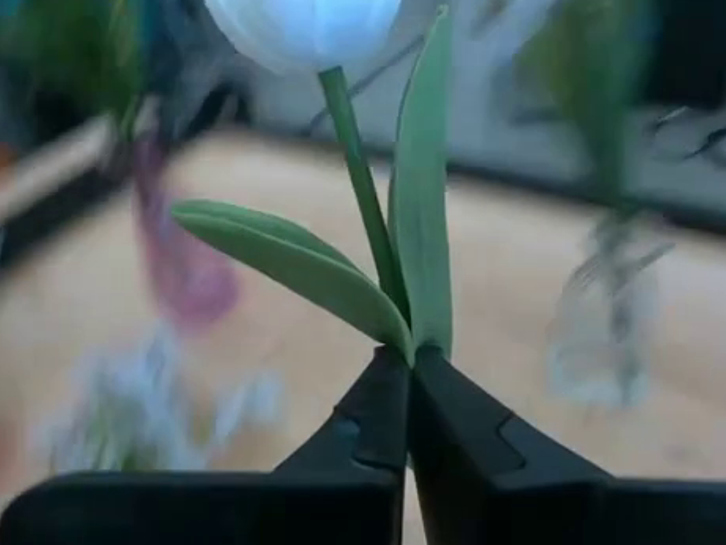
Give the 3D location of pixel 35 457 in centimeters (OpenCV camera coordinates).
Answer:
(-22.3, 12.6, 34.1)

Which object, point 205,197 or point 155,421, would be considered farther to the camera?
point 205,197

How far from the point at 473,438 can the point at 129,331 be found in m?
0.409

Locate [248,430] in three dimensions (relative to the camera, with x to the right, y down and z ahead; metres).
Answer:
(-0.076, 0.105, 0.334)

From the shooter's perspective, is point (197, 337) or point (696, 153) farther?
point (696, 153)

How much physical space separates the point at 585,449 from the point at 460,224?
226 mm

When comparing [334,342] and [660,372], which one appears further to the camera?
[334,342]

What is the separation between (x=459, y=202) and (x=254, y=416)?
27.3 cm

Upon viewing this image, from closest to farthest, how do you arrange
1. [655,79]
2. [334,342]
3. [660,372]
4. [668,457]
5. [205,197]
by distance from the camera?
[668,457]
[660,372]
[334,342]
[205,197]
[655,79]

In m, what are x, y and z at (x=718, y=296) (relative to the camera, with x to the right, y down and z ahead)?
(0.255, 0.018, 0.360)

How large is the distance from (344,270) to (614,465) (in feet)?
0.853

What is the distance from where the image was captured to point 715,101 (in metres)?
2.083

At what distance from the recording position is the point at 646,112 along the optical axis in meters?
2.216

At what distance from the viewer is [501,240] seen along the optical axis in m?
0.436

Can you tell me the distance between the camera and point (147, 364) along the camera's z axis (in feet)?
1.020

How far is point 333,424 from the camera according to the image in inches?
2.69

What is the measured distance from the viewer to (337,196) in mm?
523

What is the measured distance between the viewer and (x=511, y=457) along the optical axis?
0.198 feet

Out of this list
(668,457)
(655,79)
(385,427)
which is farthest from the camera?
(655,79)

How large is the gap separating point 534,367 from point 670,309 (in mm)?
112

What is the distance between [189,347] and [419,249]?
1.103 ft

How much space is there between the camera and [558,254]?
16.28 inches

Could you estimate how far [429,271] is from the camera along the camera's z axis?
0.338ft
